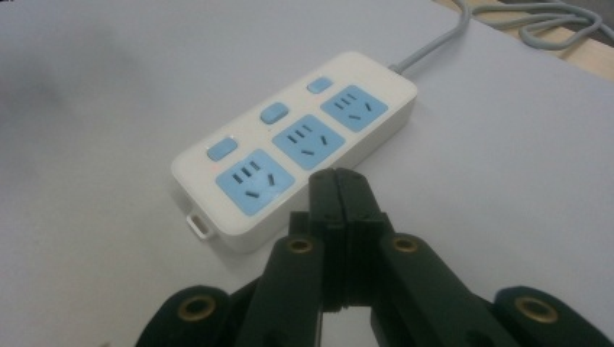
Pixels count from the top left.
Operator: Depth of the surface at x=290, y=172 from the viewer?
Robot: Somewhere near 7.1 in.
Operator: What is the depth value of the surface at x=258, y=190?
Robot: Looks like 6.8 in.
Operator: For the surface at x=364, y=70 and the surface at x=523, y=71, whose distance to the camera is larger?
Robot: The surface at x=523, y=71, I'd say.
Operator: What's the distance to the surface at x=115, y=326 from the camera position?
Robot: The camera is 6.4 in from the surface at x=115, y=326.
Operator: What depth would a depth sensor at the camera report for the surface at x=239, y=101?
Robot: 10.0 in from the camera.
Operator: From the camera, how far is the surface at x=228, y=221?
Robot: Looks like 6.4 in.
